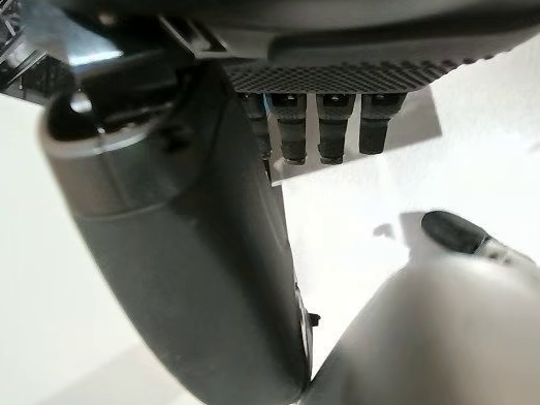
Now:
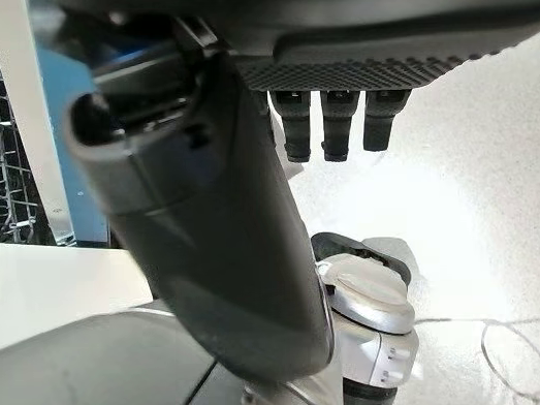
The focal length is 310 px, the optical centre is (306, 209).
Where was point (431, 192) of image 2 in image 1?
out of view
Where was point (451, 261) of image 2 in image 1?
out of view
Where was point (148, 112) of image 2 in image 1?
on the gripper
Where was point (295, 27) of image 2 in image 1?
on the gripper
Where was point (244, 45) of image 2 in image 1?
on the gripper
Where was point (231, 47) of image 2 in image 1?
on the gripper
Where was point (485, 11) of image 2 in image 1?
on the gripper
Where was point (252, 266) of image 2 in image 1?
on the gripper
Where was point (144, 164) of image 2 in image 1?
on the gripper
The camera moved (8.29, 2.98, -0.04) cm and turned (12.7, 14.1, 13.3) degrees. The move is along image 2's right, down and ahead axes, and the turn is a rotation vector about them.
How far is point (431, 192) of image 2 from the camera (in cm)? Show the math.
Match in image 1: out of view, so can't triangulate
Depth by eye ≈ 65.5 cm
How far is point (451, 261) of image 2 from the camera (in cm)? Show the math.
Match in image 1: out of view, so can't triangulate
Depth by eye ≈ 62.7 cm
